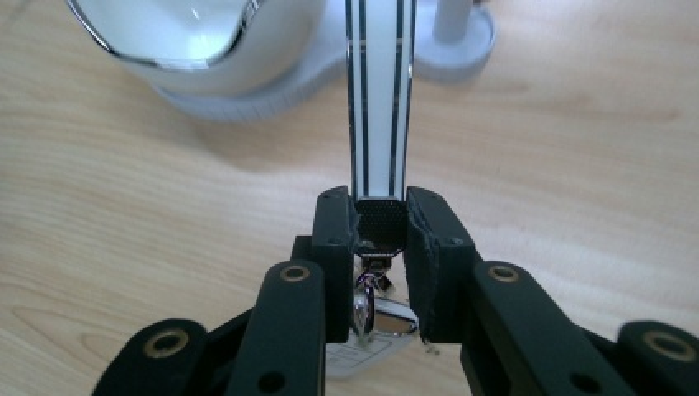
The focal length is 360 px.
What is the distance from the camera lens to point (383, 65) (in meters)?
0.09

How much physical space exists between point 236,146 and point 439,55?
14.0cm

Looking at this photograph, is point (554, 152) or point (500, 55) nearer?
point (554, 152)

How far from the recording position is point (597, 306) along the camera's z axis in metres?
0.18

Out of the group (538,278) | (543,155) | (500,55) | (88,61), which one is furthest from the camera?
(88,61)

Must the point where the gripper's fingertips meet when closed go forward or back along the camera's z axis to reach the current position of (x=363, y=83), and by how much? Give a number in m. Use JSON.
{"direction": "back", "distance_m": 0.023}

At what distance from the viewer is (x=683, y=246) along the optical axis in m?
0.18

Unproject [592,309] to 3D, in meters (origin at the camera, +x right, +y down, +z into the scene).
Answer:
(0.123, 0.056, 0.180)

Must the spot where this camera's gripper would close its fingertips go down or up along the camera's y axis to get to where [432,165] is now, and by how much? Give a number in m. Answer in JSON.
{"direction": "up", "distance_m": 0.025}

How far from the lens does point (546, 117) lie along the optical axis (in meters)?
0.22

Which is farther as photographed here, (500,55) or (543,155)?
(500,55)

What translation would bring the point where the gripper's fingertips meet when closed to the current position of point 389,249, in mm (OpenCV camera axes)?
(3, 9, -6)

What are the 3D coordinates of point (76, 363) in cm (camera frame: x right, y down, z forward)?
(-15.0, 9.1, 19.6)

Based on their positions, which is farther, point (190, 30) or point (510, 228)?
point (190, 30)

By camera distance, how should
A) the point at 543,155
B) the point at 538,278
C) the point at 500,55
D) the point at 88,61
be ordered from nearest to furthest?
the point at 538,278 → the point at 543,155 → the point at 500,55 → the point at 88,61

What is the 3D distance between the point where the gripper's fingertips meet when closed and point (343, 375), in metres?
0.11

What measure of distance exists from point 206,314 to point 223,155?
0.10m

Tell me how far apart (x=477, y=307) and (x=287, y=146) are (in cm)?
17.8

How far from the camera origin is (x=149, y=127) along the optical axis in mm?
242

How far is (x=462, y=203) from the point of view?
0.20m

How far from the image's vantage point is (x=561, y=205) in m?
0.20

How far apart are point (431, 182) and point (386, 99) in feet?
0.41

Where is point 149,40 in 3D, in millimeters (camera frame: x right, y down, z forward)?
(-121, -96, 217)

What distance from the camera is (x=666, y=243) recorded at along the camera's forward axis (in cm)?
18.6

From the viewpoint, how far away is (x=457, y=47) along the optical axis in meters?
0.22

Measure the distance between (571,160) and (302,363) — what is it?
0.689 feet

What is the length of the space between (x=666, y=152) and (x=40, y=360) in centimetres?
37.0
